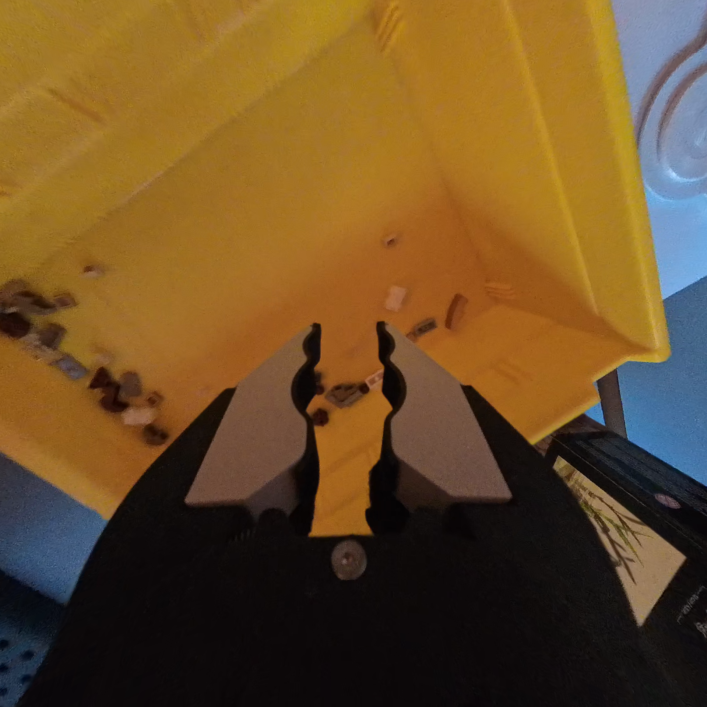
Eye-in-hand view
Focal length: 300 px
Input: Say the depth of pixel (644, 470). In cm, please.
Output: The depth is 20.8 cm.
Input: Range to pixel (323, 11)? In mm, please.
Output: I'd say 129 mm.
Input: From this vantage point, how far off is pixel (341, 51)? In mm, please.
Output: Close to 156 mm.
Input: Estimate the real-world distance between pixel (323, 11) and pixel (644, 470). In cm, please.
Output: About 32.7 cm, straight-line.
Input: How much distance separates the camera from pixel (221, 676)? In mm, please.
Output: Looks like 39 mm.
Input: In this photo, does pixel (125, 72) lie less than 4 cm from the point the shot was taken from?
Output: no
